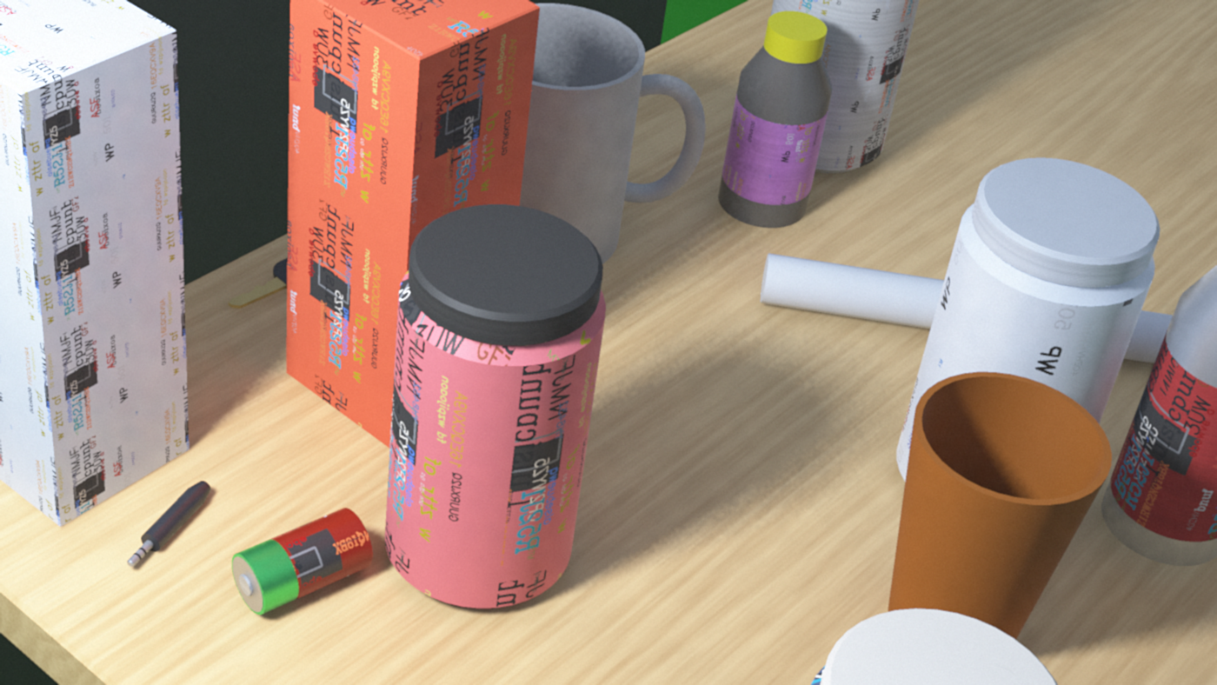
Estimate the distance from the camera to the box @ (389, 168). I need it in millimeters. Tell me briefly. Looks like 747 millimeters.
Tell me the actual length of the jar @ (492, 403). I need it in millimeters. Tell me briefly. Approximately 162 millimeters.
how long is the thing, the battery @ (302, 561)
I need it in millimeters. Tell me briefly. About 55 millimeters.
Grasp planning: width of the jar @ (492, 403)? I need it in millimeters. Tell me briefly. 75 millimeters
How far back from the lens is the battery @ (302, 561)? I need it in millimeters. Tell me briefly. Roughly 742 millimeters from the viewpoint.
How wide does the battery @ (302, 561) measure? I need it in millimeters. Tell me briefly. 25 millimeters or so.
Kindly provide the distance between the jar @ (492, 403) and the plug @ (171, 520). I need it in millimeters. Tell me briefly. 166 millimeters or so.
